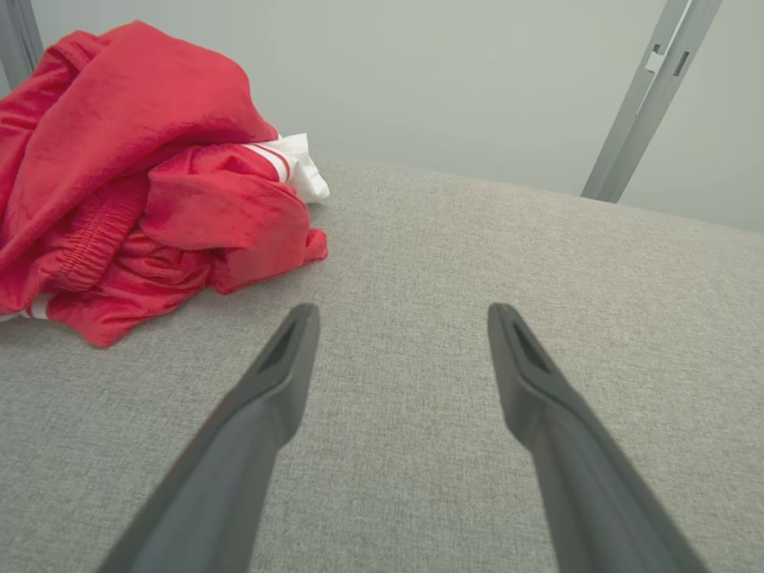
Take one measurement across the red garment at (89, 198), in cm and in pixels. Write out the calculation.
Physical size ≈ 15.0 cm
Edges: (37, 68), (140, 322)
Size in pixels = √((140 - 37)² + (322 - 68)²) = 274 px
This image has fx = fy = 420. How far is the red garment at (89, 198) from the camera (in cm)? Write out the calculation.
Distance from the camera = focal length × physical size / size in pixels = 420 × 15.0 / 274 = 23.0 cm
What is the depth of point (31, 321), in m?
0.237
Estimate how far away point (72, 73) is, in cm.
22.6
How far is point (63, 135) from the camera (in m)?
0.205
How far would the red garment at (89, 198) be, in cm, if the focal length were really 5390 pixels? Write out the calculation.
Distance from the camera = focal length × physical size / size in pixels = 5390 × 15.0 / 274 = 295.1 cm
